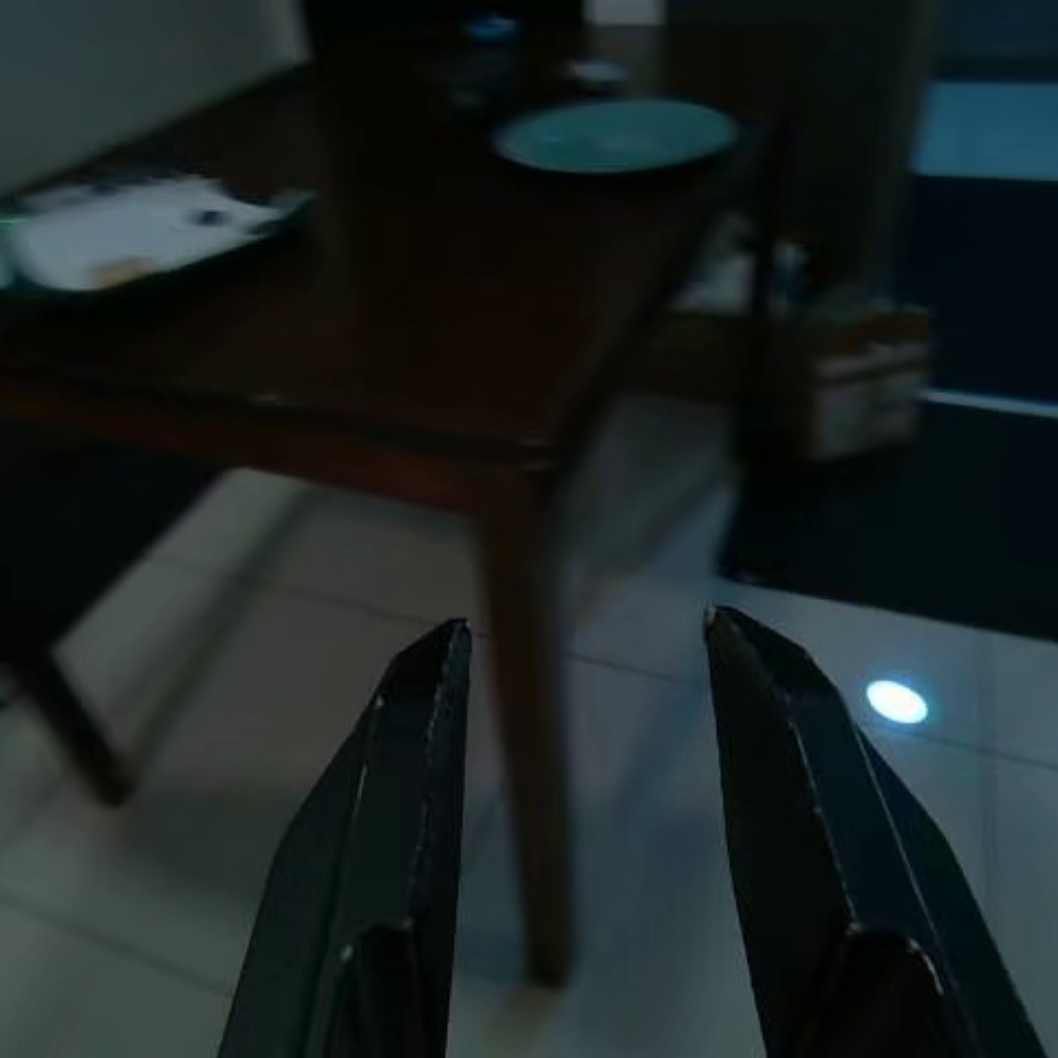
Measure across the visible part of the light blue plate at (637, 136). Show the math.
Real size ~ 21.9 cm
Opposite edges: (494, 136), (737, 136)
Size in the image = 737 - 494 = 243 px
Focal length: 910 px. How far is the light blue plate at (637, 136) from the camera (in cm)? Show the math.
Depth = focal length * real size / size in the image = 910 * 21.9 / 243 = 82.0 cm
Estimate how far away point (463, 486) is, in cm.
50.7
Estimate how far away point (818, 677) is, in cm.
9.0
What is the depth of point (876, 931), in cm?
6.6
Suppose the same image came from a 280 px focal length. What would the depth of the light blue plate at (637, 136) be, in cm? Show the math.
Depth = focal length * real size / size in the image = 280 * 21.9 / 243 = 25.2 cm
